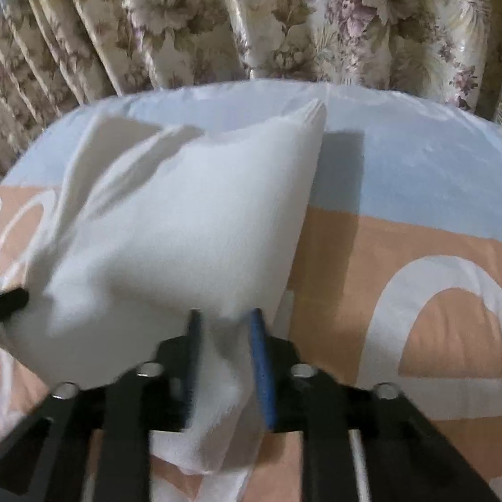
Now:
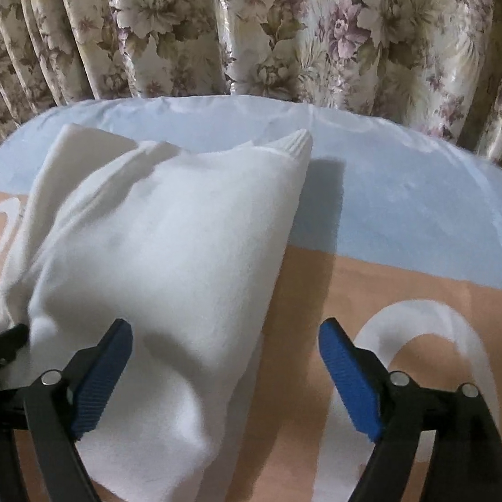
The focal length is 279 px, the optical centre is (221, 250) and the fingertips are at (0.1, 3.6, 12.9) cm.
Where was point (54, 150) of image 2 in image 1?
[84, 136]
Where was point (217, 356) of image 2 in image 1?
[244, 312]
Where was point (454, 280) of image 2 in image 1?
[478, 238]
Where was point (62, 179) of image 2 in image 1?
[93, 161]
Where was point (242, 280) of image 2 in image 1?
[264, 241]
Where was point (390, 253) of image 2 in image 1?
[412, 212]
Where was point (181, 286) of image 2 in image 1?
[207, 249]
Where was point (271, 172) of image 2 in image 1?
[288, 140]
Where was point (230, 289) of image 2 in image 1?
[254, 249]
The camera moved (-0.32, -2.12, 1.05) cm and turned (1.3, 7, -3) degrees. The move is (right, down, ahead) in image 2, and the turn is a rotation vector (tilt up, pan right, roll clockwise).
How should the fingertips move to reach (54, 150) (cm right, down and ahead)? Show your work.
Same point in image 1: (84, 136)
Lens distortion: too large to triangulate
Depth ≈ 18.0 cm
Right of the camera ≈ -13.1 cm
Down from the camera ≈ -7.8 cm
Offset = (right, down, depth) - fingertips = (-13.1, -7.8, 18.0) - (0.1, 3.6, 12.9) = (-13.2, -11.4, 5.1) cm
Would the fingertips close on that exact spot? no
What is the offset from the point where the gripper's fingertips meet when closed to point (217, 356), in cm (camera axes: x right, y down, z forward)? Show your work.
Same point in image 1: (244, 312)
Lens distortion: too large to triangulate
Depth ≈ 12.2 cm
Right of the camera ≈ -0.2 cm
Down from the camera ≈ 4.9 cm
Offset = (right, down, depth) - fingertips = (-0.2, 4.9, 12.2) - (0.1, 3.6, 12.9) = (-0.3, 1.3, -0.7) cm
Would the fingertips close on that exact spot? maybe
